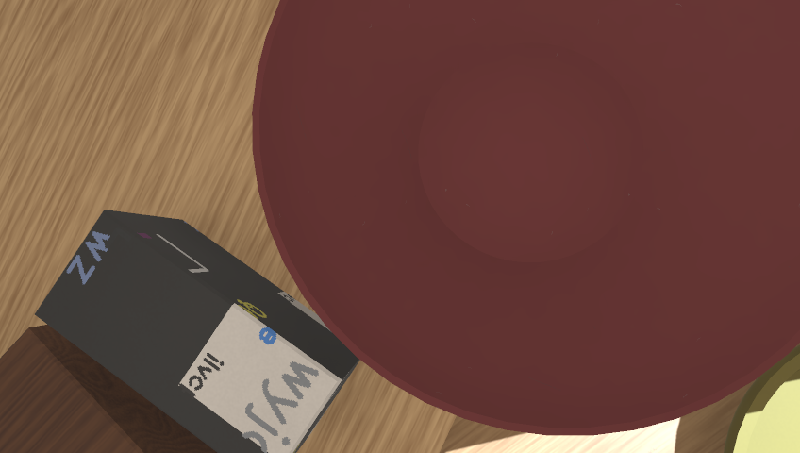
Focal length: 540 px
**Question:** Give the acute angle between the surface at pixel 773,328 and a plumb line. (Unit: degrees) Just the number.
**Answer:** 22

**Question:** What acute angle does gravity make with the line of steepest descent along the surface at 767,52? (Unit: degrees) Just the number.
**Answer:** 39

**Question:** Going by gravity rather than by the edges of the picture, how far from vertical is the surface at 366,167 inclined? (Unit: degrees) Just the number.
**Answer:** 45

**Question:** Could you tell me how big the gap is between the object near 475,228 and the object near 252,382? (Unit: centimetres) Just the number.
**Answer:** 1.1

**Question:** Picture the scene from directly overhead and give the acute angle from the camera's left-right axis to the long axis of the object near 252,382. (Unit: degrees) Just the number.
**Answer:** 34

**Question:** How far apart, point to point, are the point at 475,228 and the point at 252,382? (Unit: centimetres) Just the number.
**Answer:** 8.1

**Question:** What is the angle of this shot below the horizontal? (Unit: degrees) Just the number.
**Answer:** 84

